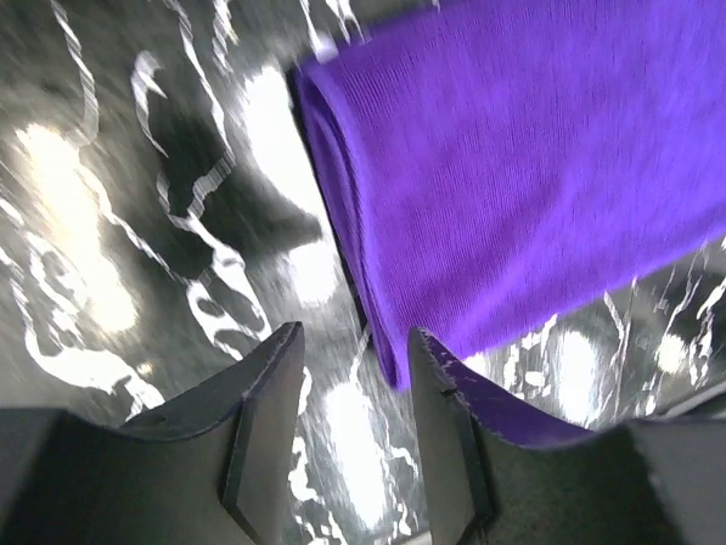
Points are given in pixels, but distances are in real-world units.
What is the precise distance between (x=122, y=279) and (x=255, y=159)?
6.3 centimetres

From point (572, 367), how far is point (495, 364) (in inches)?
2.33

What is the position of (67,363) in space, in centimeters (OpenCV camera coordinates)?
(-10.6, 3.3, 16.8)

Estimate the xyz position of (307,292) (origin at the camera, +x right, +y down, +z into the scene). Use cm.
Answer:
(-2.3, 0.8, 19.4)

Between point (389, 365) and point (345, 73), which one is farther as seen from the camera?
point (389, 365)

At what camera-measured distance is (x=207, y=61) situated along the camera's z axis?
0.491ft

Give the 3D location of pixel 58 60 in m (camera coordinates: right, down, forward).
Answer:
(-0.088, -0.061, 0.135)

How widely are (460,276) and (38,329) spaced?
15.6 centimetres

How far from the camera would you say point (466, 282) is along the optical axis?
0.196 m

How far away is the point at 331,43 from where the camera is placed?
16.1cm

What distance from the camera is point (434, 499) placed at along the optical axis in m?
0.092

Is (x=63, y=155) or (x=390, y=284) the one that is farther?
(x=390, y=284)

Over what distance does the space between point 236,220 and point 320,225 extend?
32 mm

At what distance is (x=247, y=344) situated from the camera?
192 millimetres

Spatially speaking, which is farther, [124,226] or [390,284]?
[390,284]

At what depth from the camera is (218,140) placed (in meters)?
0.159

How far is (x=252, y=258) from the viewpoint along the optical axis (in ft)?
0.589

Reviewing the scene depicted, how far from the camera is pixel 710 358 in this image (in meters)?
0.335

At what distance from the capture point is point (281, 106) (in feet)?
0.535

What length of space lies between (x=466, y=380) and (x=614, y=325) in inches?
8.75

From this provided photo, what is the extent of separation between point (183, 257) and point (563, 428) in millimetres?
140
